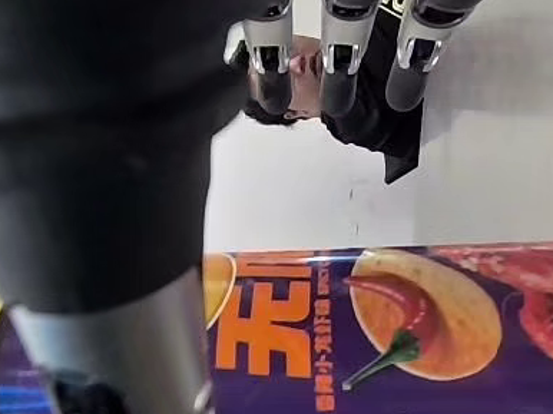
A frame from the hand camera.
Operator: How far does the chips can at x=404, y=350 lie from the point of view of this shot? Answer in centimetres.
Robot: Around 10.6 cm
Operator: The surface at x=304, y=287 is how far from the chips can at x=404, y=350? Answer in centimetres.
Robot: Around 2.9 cm
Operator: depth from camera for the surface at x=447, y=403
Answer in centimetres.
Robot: Around 10.4 cm
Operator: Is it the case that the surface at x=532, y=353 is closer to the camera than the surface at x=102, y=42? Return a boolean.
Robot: False
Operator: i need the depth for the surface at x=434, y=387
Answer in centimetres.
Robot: Around 10.4 cm
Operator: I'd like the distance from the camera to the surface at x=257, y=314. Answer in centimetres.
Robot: Around 11.2 cm
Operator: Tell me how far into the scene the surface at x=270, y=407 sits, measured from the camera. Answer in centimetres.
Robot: Around 10.7 cm
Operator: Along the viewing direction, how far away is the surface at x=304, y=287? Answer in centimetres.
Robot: Around 11.5 cm
